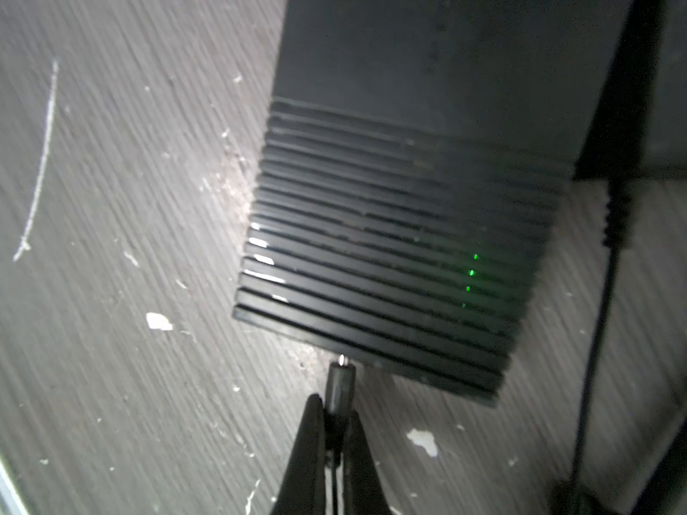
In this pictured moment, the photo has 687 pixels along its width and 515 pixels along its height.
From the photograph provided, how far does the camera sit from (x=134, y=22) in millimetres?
100

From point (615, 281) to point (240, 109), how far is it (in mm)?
122

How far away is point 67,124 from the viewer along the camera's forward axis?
0.367 feet

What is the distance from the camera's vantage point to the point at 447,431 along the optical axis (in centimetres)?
9.3

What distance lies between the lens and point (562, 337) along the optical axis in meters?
0.082

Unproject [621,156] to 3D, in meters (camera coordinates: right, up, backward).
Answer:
(0.059, 0.020, -0.060)

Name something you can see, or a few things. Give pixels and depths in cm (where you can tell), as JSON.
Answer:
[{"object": "flat black switch", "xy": [398, 213]}, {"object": "small black barrel plug", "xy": [340, 383], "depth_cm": 8.1}]

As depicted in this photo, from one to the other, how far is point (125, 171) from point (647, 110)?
149mm

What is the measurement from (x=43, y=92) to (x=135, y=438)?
135 mm

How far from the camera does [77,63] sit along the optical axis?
0.107 meters

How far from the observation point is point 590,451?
8.4cm

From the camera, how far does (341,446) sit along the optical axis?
78mm

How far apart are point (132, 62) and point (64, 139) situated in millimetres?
41

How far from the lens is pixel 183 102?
100 millimetres

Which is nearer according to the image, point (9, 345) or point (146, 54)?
point (146, 54)

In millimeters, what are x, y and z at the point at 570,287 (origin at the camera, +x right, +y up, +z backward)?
(64, -8, -80)

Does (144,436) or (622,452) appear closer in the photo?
(622,452)

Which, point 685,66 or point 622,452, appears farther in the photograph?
point 622,452
